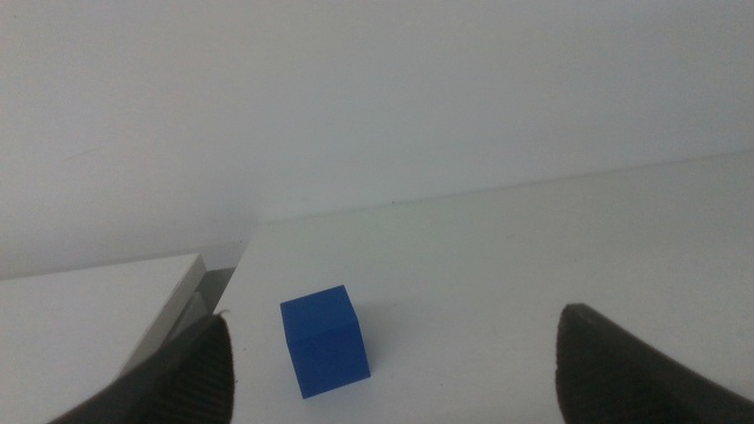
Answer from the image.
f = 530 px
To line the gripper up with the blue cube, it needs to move 4 cm to the left.
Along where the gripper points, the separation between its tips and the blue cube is 21 cm.
